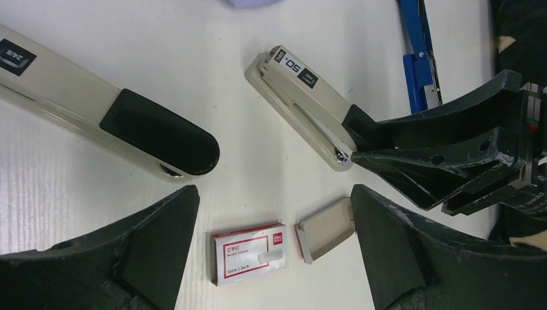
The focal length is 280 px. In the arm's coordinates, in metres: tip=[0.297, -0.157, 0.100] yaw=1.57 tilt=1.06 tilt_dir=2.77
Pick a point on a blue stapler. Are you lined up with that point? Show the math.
Blue stapler: at (418, 61)
Where the gripper would land if lowered straight down: (213, 186)
Gap right in the picture ≈ 0.273 m
Gap up in the picture ≈ 0.157 m
Picture right, in the arm's axes = (cos(yaw), sin(yaw)) = (cos(1.57), sin(1.57)) = (0.001, 1.000)
Picture up, in the arm's axes = (-sin(yaw), cos(yaw)) = (-1.000, 0.001)
Move = gap right × picture right + gap up × picture up = 0.273 × (0.001, 1.000) + 0.157 × (-1.000, 0.001) = (-0.157, 0.273) m
New position = tip + move = (0.297, -0.157) + (-0.157, 0.273) = (0.140, 0.116) m
Length of the move = √((-0.157)² + 0.273²) = 0.315 m
Lined up (within 0.02 m)? 0.315 ≥ 0.02, so no
